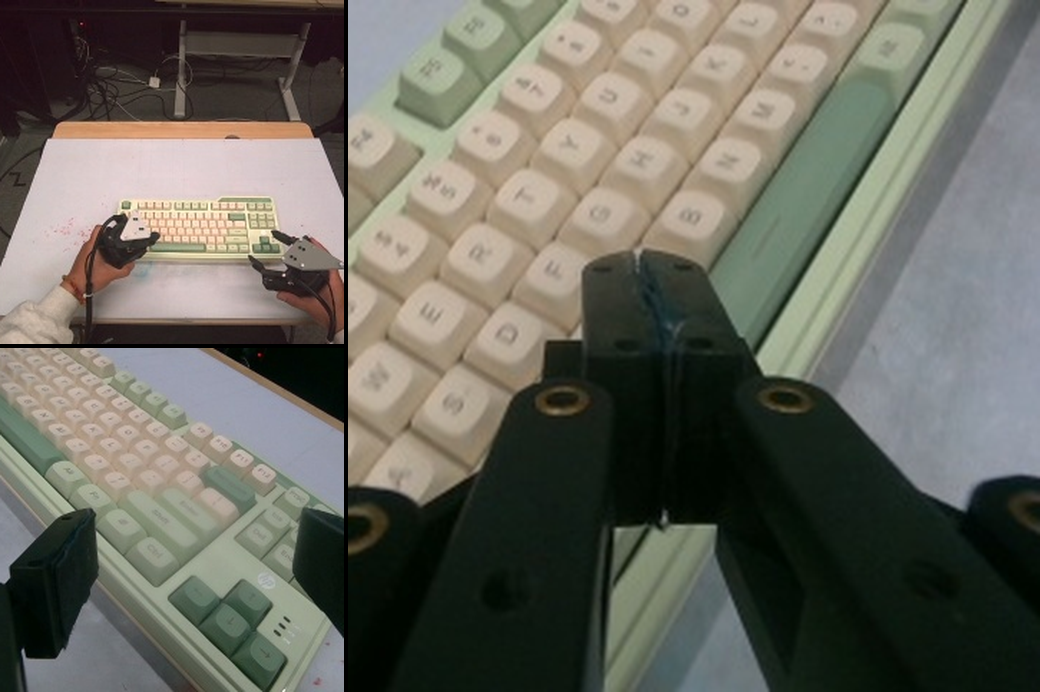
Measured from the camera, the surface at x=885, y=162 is 167 millimeters away.
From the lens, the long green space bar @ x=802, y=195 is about 153 millimeters away.
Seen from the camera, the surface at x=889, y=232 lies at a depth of 172 millimeters.
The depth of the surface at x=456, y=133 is 162 millimeters.
